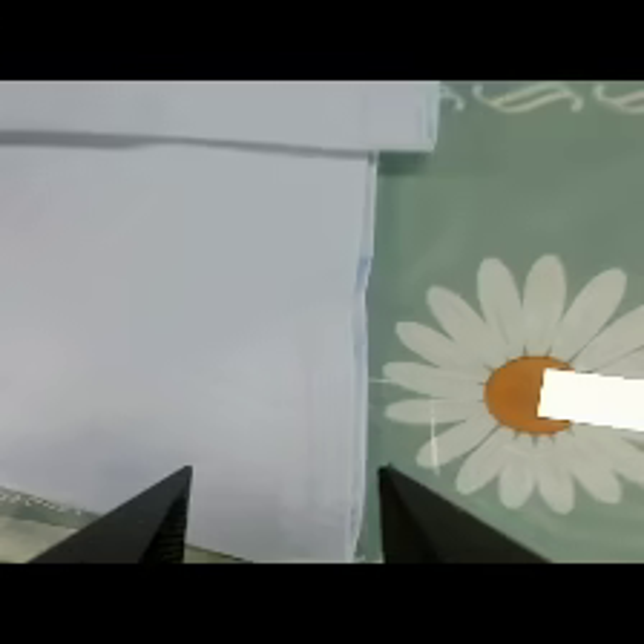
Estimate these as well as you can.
distance camera to the surface at (579, 470) (centimeters):
27.1
the surface at (334, 228) compared to the surface at (559, 130), nearer:
surface at (559, 130)
depth order the surface at (67, 102) vs the surface at (357, 429) - farther:
surface at (357, 429)
distance camera to the surface at (159, 199) (centimeters):
25.9
Euclidean the surface at (559, 130)–the surface at (398, 260) (centimeters):
6.7
